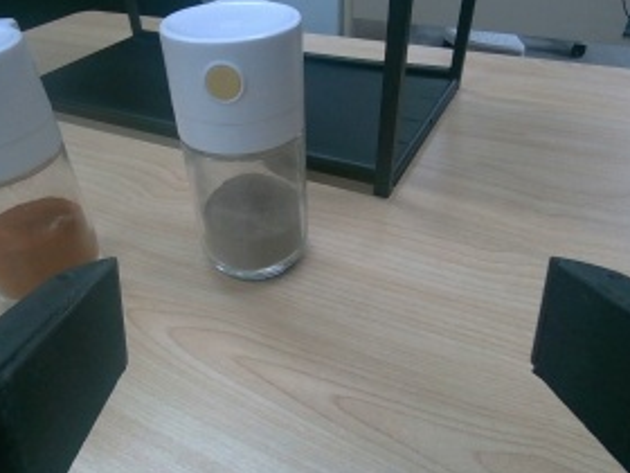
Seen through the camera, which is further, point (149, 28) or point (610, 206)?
point (149, 28)

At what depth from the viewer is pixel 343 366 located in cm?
22.5

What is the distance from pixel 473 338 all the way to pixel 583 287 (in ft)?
0.516

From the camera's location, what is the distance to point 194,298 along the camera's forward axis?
261 millimetres

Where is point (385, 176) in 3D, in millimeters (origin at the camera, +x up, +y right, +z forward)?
(39, 46, 323)

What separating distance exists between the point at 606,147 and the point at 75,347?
0.412 meters

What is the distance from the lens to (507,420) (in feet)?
0.670

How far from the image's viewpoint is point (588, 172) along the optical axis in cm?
35.7

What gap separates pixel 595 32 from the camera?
1396 mm

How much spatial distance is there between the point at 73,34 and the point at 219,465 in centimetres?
69.2

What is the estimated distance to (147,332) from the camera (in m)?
0.244

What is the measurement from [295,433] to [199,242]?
0.144 metres

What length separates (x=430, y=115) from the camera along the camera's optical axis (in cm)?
40.2

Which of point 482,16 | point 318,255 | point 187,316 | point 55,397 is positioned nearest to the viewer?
point 55,397

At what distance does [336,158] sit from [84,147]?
22.3 centimetres

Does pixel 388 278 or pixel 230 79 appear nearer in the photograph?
pixel 230 79

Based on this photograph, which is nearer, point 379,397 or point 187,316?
point 379,397

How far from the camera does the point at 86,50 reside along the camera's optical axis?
0.623 meters

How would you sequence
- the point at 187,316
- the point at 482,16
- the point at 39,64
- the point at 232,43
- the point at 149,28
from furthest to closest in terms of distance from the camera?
the point at 482,16
the point at 149,28
the point at 39,64
the point at 187,316
the point at 232,43

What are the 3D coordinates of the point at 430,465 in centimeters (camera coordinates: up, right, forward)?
(-8.8, 4.4, 18.8)

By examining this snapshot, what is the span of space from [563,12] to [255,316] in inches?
59.55

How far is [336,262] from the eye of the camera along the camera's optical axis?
0.283 metres

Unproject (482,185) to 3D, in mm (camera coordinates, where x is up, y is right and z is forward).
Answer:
(35, 115, 345)
